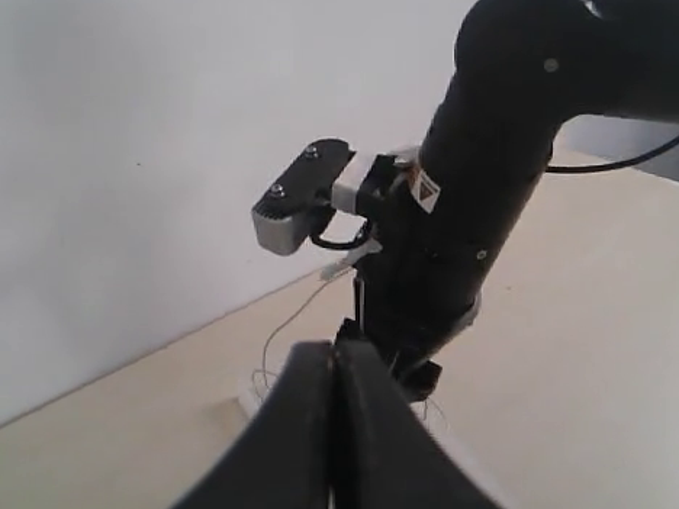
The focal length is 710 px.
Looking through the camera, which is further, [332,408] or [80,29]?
[80,29]

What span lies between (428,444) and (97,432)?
486mm

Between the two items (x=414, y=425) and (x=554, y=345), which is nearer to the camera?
(x=414, y=425)

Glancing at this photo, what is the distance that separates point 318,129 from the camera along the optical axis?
2.092ft

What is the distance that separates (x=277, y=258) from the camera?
0.67m

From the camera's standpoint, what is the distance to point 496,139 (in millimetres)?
322

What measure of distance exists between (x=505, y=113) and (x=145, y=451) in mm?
347

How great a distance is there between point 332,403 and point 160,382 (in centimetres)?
50.1

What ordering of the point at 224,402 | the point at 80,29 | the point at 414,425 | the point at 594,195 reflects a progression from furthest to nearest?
the point at 594,195 > the point at 224,402 > the point at 80,29 > the point at 414,425

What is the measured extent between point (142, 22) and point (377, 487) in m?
0.46

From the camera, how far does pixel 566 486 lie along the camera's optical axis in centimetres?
48.5

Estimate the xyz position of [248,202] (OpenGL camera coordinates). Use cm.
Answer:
(-7.9, 4.5, -61.5)

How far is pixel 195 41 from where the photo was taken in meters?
0.51

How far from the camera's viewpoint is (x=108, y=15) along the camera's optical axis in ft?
1.51

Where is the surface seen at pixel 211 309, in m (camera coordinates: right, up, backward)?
(-0.113, -0.048, -0.635)

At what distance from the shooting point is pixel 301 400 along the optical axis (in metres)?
0.10

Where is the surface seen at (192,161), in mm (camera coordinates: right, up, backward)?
(-115, 73, -555)

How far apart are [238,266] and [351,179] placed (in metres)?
0.26

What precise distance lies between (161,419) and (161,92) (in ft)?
0.79

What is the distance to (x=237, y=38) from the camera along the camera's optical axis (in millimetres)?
537

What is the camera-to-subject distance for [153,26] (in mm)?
485

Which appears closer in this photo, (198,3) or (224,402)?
(198,3)

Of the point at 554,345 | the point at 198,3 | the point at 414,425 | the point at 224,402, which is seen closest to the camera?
the point at 414,425
